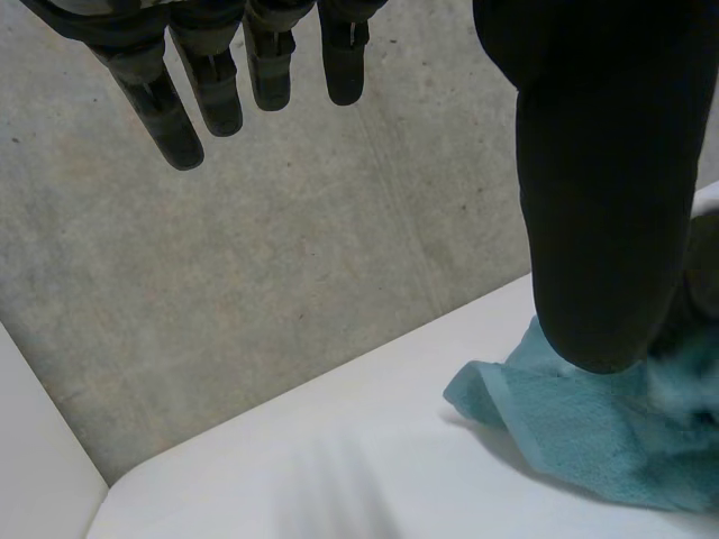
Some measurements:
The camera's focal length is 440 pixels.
[INFO] the spot at 87,420 to the towel seen at 562,421 straight line: 62.6cm
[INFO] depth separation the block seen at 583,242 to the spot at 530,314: can't see any block
